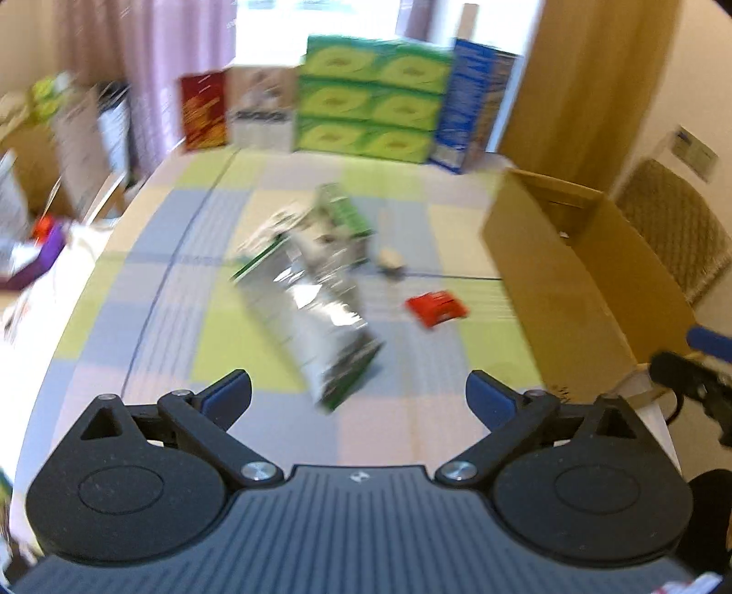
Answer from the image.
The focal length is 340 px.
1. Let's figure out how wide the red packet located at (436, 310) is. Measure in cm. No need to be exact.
Approximately 4 centimeters.
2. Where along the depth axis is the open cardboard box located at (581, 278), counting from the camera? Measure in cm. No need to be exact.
Approximately 29 centimeters.
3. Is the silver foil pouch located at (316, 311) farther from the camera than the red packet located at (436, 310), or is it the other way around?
The red packet.
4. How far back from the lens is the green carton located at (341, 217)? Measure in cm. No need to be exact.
Approximately 42 centimeters.
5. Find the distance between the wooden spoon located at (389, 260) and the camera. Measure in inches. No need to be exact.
Approximately 17 inches.
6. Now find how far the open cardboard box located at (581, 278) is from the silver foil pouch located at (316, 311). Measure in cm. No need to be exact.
Approximately 27 centimeters.
